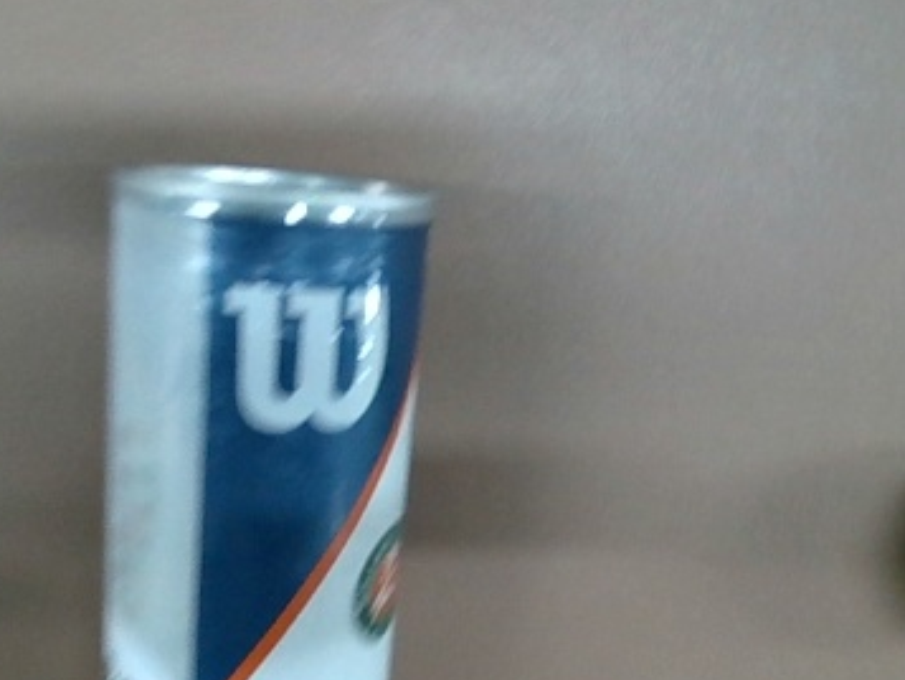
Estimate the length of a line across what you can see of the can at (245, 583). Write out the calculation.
True span ≈ 6.9 cm
Opposite edges: (107, 572), (393, 596)
Apparent span = √((393 - 107)² + (596 - 572)²) = 287 px
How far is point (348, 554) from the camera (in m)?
0.23
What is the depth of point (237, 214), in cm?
19.8
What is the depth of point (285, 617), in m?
0.22
